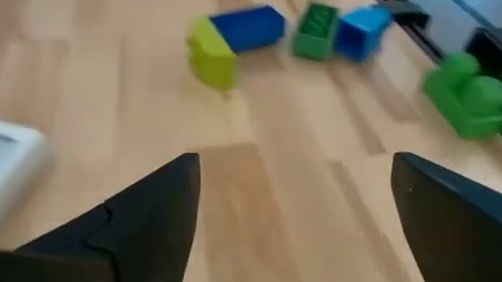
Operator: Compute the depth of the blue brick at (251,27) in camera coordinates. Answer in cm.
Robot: 34.4 centimetres.
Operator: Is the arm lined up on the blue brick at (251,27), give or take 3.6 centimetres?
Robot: Yes.
